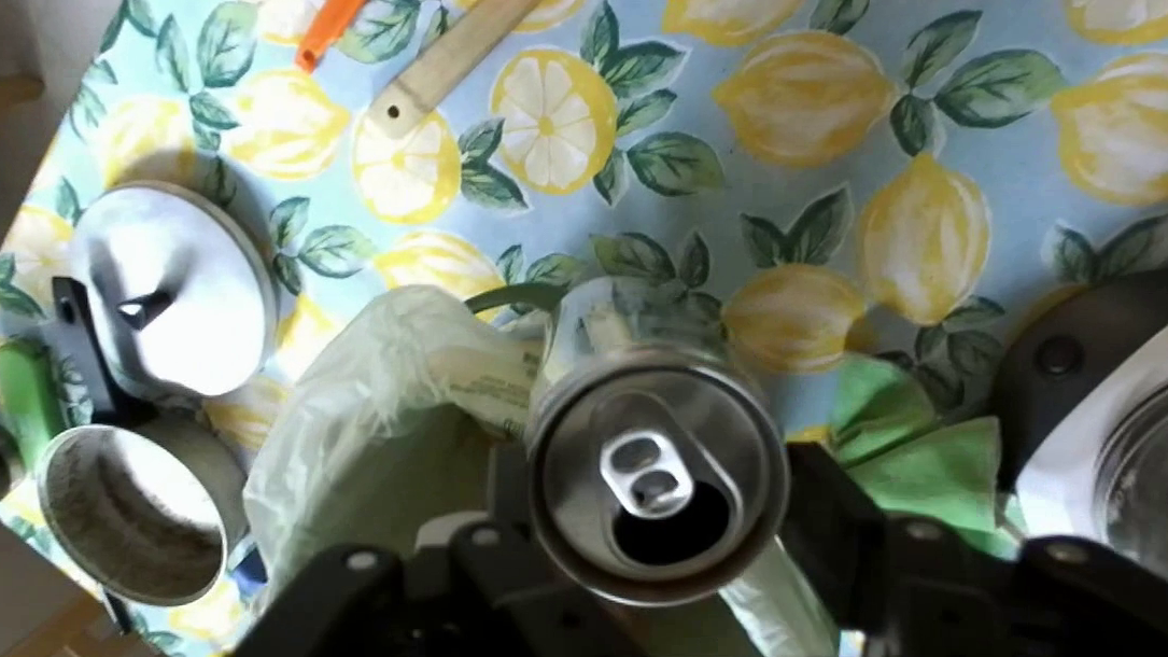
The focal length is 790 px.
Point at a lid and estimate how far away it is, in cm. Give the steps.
Location: (169, 265)
Endpoints: (140, 182), (213, 394)
Size in the image = √((213 − 140)² + (394 − 182)²) = 224 px
Actual size ≈ 15.4 cm
Depth = focal length × actual size ÷ size in the image = 790 × 15.4 ÷ 224 = 54.3 cm
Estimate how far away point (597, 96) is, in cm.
44.7
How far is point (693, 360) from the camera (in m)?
0.158
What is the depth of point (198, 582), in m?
0.653
